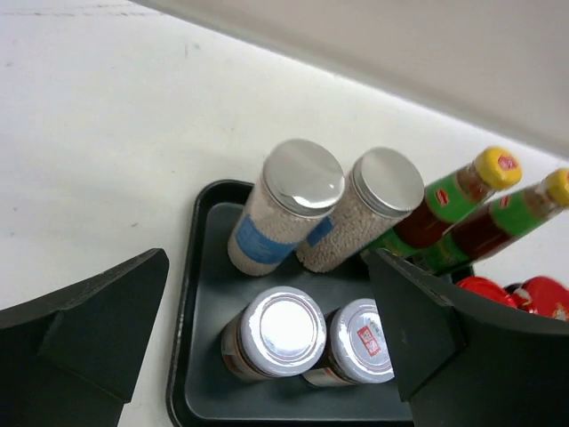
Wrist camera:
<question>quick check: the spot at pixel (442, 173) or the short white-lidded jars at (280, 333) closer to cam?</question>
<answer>The short white-lidded jars at (280, 333).</answer>
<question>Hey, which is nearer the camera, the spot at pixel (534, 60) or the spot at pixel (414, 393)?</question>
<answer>The spot at pixel (414, 393).</answer>
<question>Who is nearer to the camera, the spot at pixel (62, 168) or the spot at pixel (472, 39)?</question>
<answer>The spot at pixel (62, 168).</answer>
